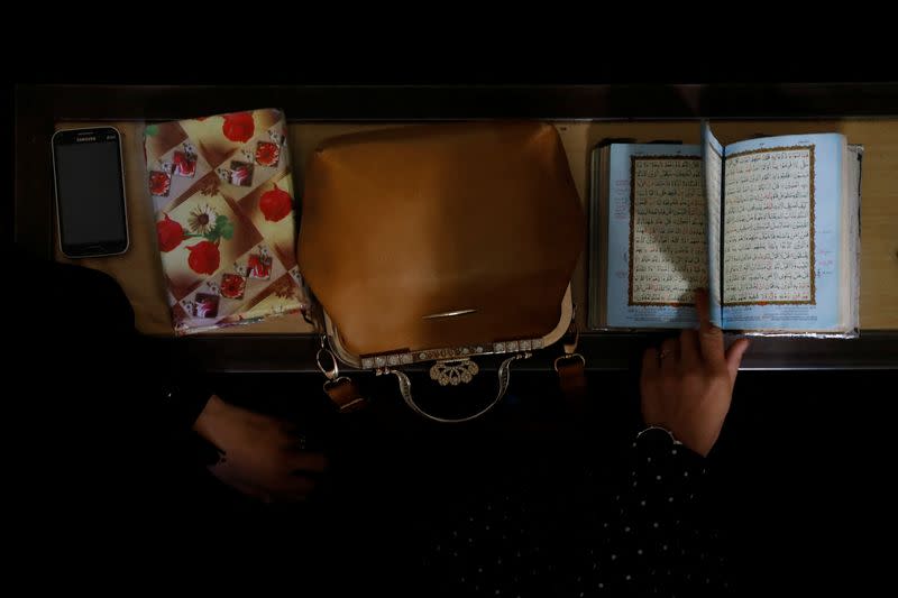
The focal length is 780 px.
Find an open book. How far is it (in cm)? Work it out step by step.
Location: (726, 235)
Opposite edges: (592, 237), (859, 232)
Apparent span = √((859 - 592)² + (237 - 232)²) = 267 px
True span ≈ 27.0 cm
Depth = focal length · true span / apparent span = 780 · 27.0 / 267 = 78.9 cm
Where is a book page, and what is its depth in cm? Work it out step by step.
Location: (713, 217)
Opposite edges: (706, 122), (715, 324)
Apparent span = √((715 - 706)² + (324 - 122)²) = 202 px
True span ≈ 20.0 cm
Depth = focal length · true span / apparent span = 780 · 20.0 / 202 = 77.2 cm
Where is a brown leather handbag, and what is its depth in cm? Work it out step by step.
Location: (439, 250)
Opposite edges: (320, 306), (571, 185)
Apparent span = √((571 - 320)² + (306 - 185)²) = 279 px
True span ≈ 27.5 cm
Depth = focal length · true span / apparent span = 780 · 27.5 / 279 = 76.9 cm
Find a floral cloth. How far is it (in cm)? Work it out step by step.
Location: (225, 219)
Opposite edges: (216, 116), (236, 322)
Apparent span = √((236 - 216)² + (322 - 116)²) = 207 px
True span ≈ 21.6 cm
Depth = focal length · true span / apparent span = 780 · 21.6 / 207 = 81.4 cm
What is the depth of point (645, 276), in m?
0.82
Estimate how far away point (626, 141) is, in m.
0.82
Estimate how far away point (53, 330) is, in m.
0.76
